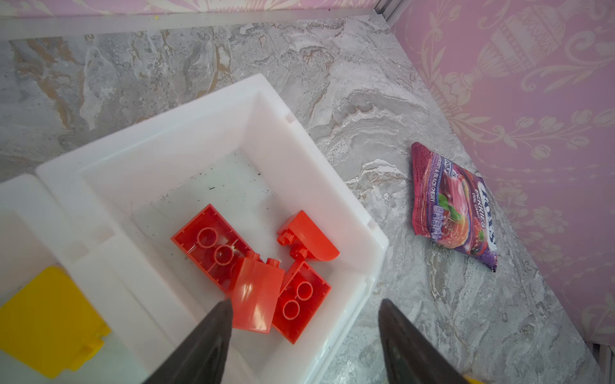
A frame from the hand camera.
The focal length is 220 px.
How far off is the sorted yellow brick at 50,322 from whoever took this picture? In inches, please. Approximately 4.1 inches
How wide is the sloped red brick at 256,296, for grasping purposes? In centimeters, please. Approximately 3.3 centimeters
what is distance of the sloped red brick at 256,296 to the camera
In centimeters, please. Approximately 14.1 centimeters
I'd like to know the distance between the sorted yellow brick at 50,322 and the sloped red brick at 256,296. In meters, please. Approximately 0.099 meters
